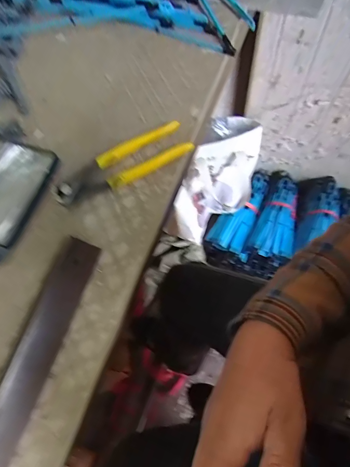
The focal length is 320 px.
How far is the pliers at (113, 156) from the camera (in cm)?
37.0
